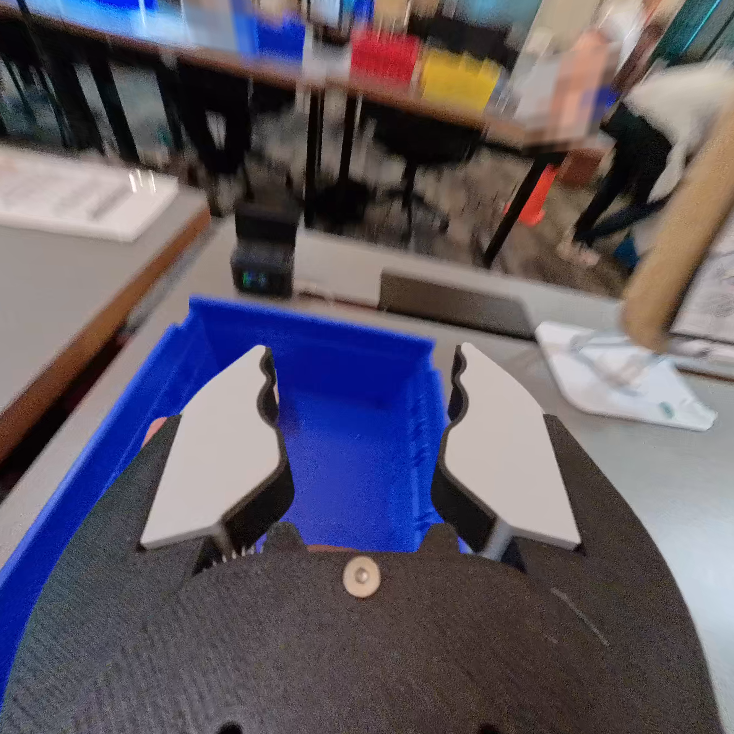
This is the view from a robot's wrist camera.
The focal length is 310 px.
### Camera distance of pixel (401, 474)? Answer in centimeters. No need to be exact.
27

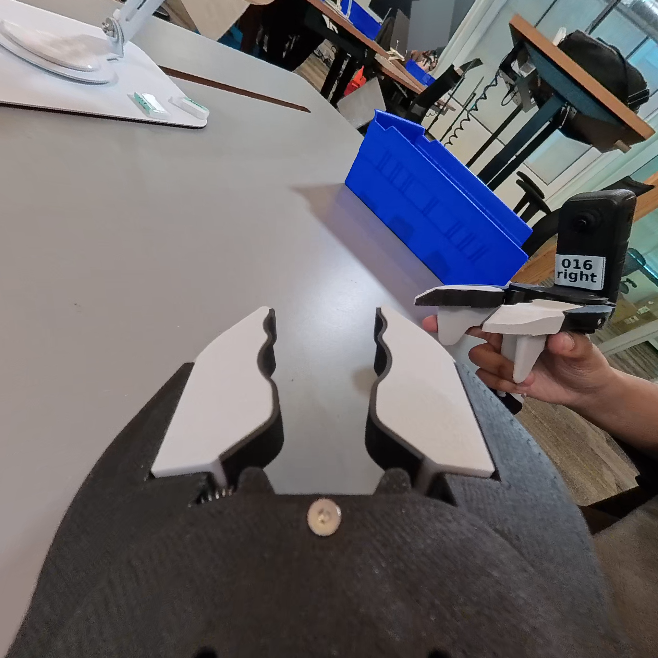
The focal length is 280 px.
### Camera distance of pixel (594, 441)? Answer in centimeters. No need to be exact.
204

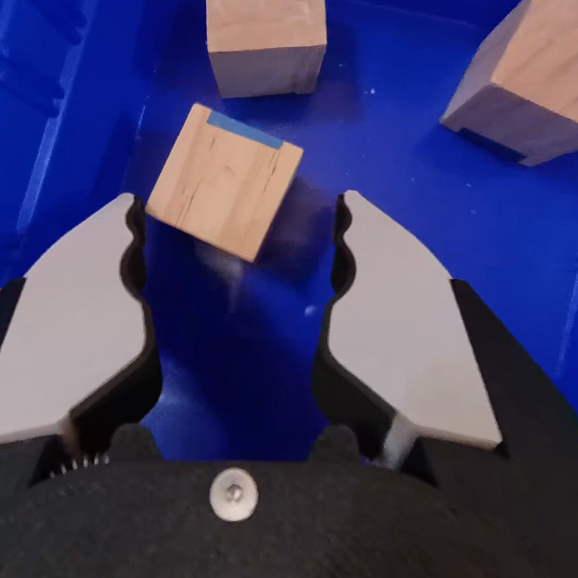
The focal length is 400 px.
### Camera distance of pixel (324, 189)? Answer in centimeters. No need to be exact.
16

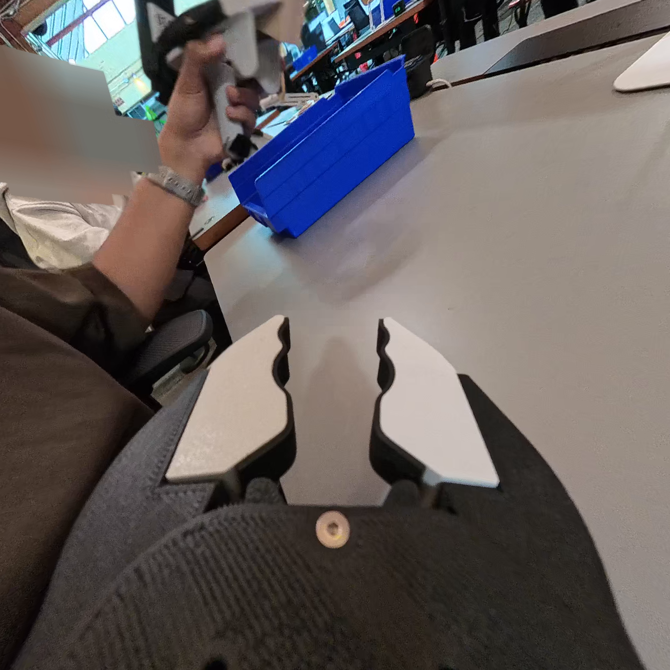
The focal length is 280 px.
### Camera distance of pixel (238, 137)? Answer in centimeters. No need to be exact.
35

